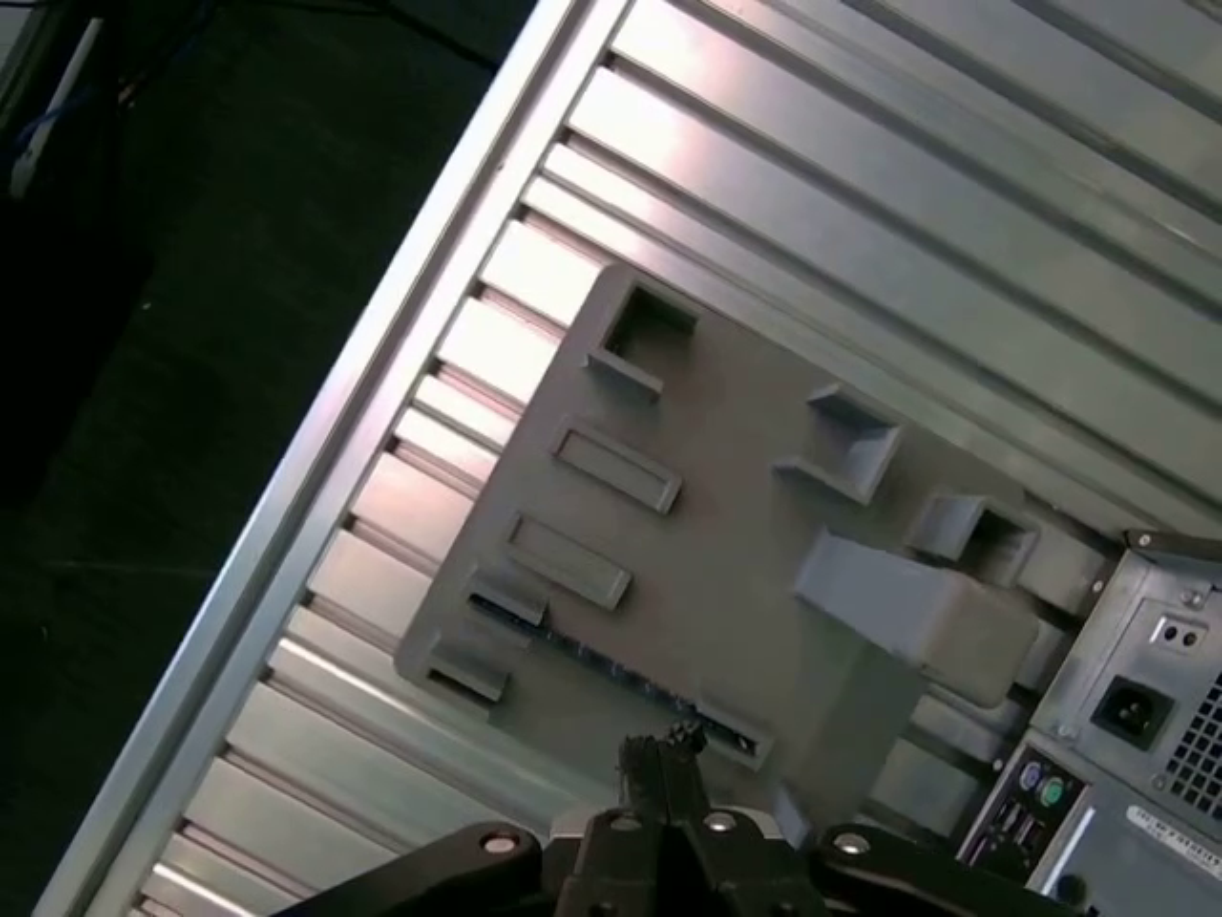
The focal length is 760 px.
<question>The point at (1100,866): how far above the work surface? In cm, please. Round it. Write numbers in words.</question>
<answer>Eight centimetres</answer>
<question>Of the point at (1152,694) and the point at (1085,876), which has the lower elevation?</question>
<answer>The point at (1152,694)</answer>
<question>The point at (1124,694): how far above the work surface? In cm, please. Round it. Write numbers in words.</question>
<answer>Three centimetres</answer>
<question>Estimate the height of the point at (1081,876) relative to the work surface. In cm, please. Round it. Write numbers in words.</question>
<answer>Seven centimetres</answer>
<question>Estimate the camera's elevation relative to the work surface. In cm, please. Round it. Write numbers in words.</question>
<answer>Thirty-four centimetres</answer>
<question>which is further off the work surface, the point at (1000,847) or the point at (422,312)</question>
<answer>The point at (1000,847)</answer>
